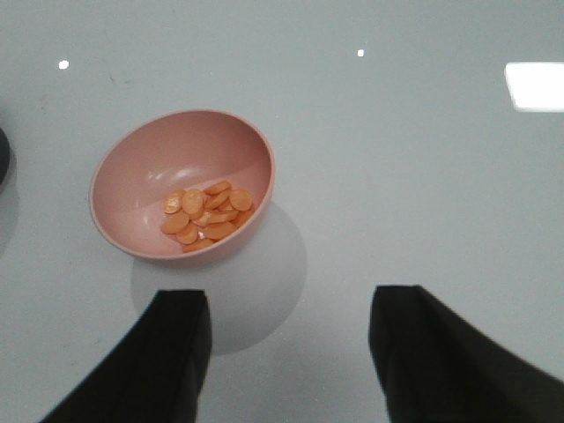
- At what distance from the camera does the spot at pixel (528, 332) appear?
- Its depth is about 11.2 inches.
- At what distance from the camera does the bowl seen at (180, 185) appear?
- Its depth is about 14.2 inches.
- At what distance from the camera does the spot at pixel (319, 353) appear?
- Its depth is about 11.4 inches.
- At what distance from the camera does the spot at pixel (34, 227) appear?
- Its depth is about 14.6 inches.
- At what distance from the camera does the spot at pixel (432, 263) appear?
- Its depth is about 12.6 inches.
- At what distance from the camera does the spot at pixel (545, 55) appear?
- Its depth is about 17.2 inches.
